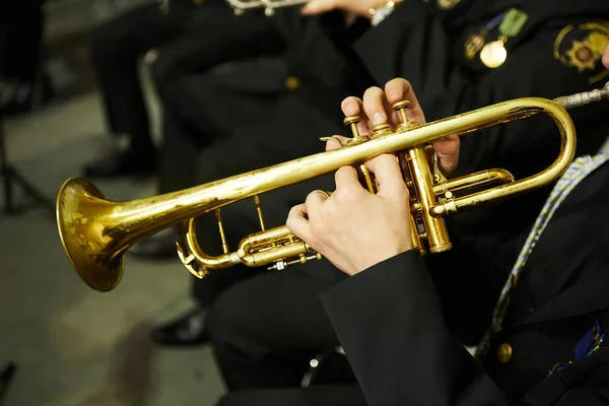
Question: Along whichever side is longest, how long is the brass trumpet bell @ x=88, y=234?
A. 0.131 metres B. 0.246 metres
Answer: A. 0.131 metres

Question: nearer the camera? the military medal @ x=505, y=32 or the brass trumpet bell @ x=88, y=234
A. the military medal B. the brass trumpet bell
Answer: B. the brass trumpet bell

